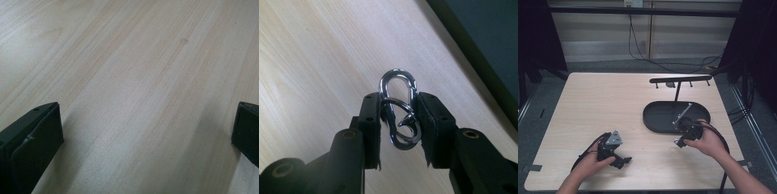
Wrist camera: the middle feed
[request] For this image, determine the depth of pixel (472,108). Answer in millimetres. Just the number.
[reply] 150
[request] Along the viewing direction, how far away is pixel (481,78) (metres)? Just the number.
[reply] 0.146
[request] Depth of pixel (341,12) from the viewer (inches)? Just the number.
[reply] 6.0
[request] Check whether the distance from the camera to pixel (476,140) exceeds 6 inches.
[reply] Nope
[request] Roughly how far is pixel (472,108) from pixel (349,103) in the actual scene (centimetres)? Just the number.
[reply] 10.6
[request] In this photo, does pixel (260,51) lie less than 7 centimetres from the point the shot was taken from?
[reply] Nope
